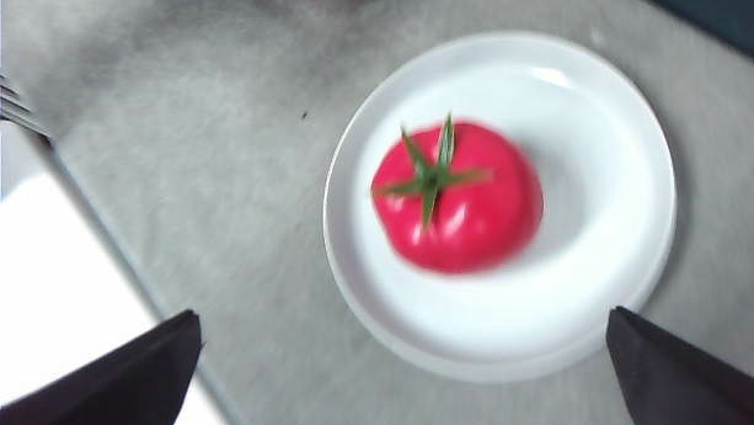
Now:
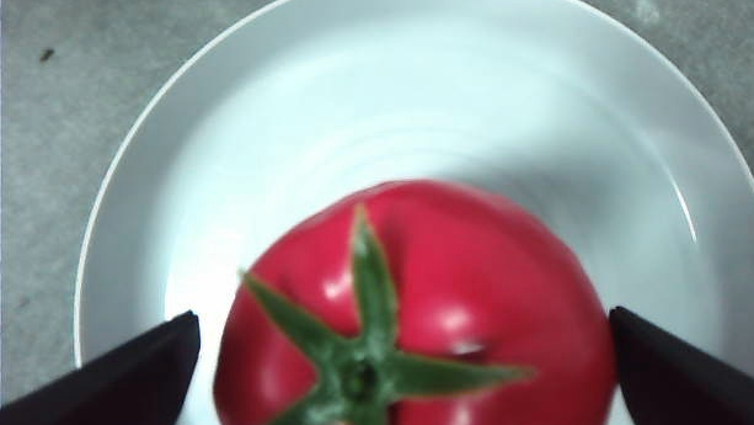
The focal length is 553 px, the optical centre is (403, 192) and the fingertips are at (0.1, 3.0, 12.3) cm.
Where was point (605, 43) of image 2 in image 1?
[569, 59]
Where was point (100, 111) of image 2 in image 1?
[329, 135]
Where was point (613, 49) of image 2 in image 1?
[574, 61]
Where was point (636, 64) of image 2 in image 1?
[586, 67]
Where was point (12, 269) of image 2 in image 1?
[292, 211]
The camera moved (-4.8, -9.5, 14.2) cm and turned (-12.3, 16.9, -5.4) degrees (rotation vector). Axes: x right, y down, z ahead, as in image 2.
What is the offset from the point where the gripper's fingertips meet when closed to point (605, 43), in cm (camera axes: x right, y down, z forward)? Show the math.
Match in image 1: (569, 59)
Lens distortion: small
Corrected for the turn = (569, 59) rotated by (12.3, -16.9, 5.4) degrees = (424, -57)
Shift in x = 424 - 605 = -181 px
Pixels from centre = 424 - 403 = 21 px
Depth = (focal length × move right - pixels from centre × move ahead) / shift = (553 × (-4.8) - 21 × 14.2) / (-181) = (-2654.4 - 298.2) / (-181) = -2952.6 / (-181) = 16.3 cm
Right of the camera = (x - centre x) × depth / focal length = (605 - 403) × 16.3 / 553 = 6.0 cm
Down from the camera = (y - centre y) × depth / focal length = (43 - 192) × 16.3 / 553 = -4.4 cm
From the fingertips = (right, down, depth) - fingertips = (6.0, -4.4, 16.3) - (0.1, 3.0, 12.3) = (5.9, -7.4, 4.0) cm
Would closing now pinch that exact spot? no
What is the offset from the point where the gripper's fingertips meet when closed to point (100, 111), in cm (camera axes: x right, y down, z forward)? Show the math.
Match in image 1: (329, 135)
Lens distortion: small
Corrected for the turn = (329, 135) rotated by (12.3, -16.9, 5.4) degrees = (155, -18)
Shift in y = -18 - 111 = -129 px
Pixels from centre = -18 - 192 = -210 px
Depth = (focal length × move down - pixels from centre × move ahead) / shift = (553 × (-9.5) - (-210) × 14.2) / (-129) = (-5253.5 - (-2982)) / (-129) = -2271.5 / (-129) = 17.6 cm
Right of the camera = (x - centre x) × depth / focal length = (100 - 403) × 17.6 / 553 = -9.6 cm
Down from the camera = (y - centre y) × depth / focal length = (111 - 192) × 17.6 / 553 = -2.6 cm
From the fingertips = (right, down, depth) - fingertips = (-9.6, -2.6, 17.6) - (0.1, 3.0, 12.3) = (-9.7, -5.6, 5.3) cm
Would closing now pinch that exact spot? no
